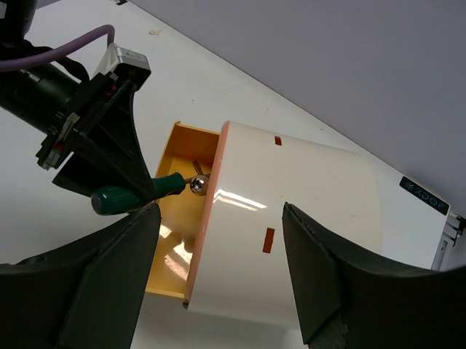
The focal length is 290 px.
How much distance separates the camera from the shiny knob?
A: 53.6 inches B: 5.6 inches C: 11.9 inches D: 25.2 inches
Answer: C
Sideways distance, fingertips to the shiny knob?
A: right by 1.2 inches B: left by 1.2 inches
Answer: B
